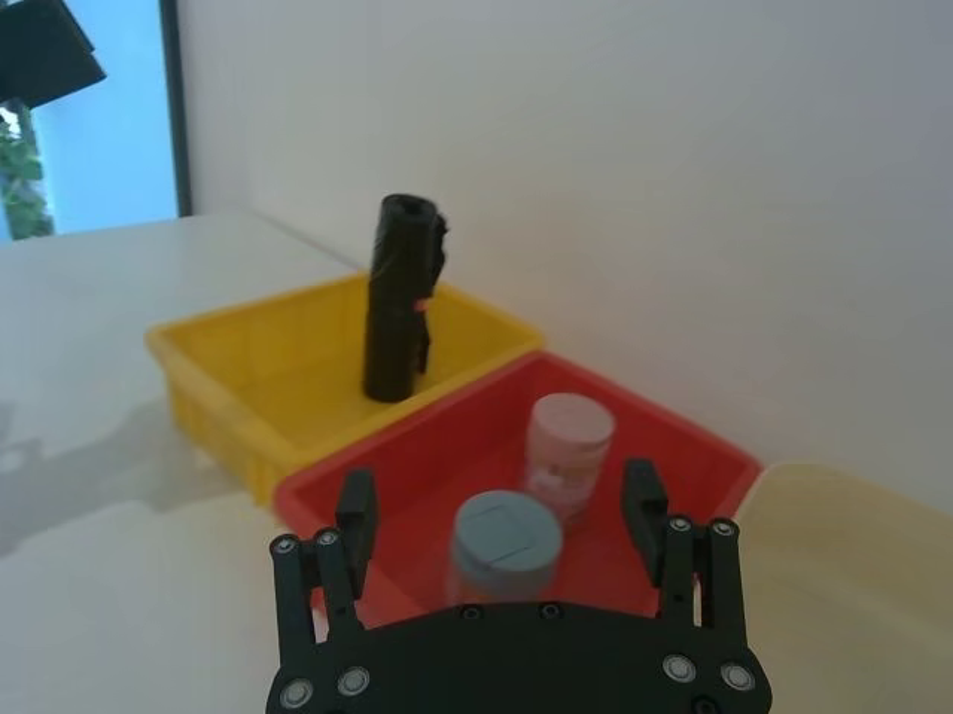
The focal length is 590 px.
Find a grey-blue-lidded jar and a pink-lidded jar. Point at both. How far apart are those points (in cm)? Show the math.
Grey-blue-lidded jar: at (508, 536), depth ~ 26.5 cm
Pink-lidded jar: at (571, 427), depth ~ 34.5 cm
Offset across the image ~ 5.7 cm
Depth offset = 34.5 - 26.5 = 8.0 cm
Total distance = sqrt(offset across the image**2 + depth offset**2) = sqrt(5.7**2 + 8.0**2) = 9.8 cm
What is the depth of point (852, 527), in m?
0.361
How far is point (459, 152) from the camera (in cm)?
55.8
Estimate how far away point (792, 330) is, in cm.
42.0
